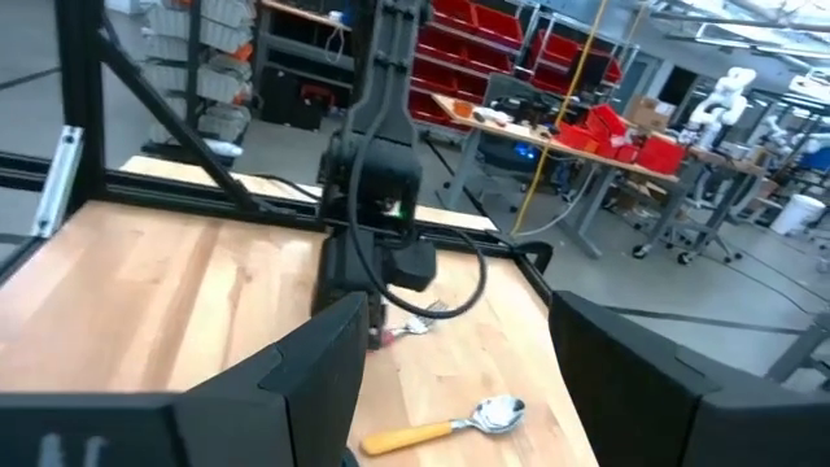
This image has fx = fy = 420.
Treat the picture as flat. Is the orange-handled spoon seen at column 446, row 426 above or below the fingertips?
below
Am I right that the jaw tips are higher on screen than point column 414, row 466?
yes
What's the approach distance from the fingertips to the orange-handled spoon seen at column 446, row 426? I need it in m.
0.235m
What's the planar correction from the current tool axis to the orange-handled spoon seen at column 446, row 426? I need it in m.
right by 0.020m; down by 0.275m
